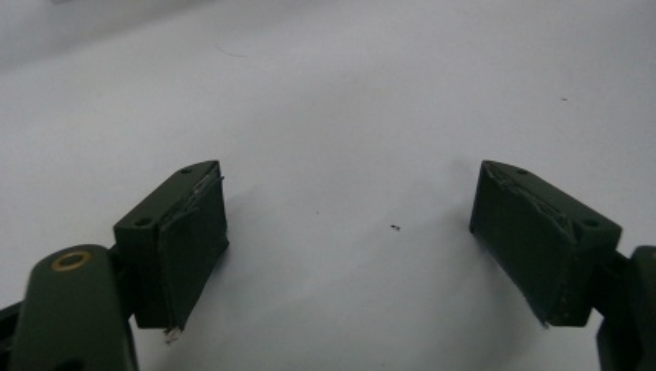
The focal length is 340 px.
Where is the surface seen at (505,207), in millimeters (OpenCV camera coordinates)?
(42, 5, 79)

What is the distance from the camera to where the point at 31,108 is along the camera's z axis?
12.2 cm

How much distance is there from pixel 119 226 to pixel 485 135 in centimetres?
11.4

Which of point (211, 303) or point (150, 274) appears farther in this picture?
point (211, 303)

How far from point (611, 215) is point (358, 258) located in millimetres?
83

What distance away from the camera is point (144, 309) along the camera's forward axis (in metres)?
0.065

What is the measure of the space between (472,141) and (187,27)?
4.92 inches

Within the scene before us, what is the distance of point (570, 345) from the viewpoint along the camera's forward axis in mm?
86

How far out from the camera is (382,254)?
0.100m

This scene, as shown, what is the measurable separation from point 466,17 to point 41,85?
0.176 m

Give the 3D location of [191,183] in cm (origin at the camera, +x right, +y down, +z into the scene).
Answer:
(-3.1, 0.0, 7.8)

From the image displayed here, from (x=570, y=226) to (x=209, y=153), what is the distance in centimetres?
10.2

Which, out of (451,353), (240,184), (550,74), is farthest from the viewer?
(550,74)

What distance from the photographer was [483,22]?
0.146 metres

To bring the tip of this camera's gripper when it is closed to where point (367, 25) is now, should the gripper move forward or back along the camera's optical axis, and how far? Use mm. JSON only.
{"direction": "forward", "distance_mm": 32}

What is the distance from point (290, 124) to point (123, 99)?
64 millimetres

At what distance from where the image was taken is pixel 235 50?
0.137 metres

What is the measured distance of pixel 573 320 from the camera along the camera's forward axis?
6.5cm

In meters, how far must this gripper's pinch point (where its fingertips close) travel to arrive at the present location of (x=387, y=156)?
0.019

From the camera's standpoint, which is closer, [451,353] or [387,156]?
[451,353]

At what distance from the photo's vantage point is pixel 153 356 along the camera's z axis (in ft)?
0.285

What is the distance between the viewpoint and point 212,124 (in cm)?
12.0

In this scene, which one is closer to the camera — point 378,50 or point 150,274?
point 150,274

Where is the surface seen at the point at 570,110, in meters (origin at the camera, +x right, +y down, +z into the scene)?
(0.092, -0.028, 0.125)

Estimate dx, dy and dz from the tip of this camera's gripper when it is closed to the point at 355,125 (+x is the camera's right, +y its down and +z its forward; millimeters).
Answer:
(0, -28, 8)

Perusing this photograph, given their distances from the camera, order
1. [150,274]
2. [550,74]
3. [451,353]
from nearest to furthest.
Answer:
[150,274]
[451,353]
[550,74]

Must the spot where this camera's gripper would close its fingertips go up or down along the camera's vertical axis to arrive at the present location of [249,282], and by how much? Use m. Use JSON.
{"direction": "down", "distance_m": 0.021}
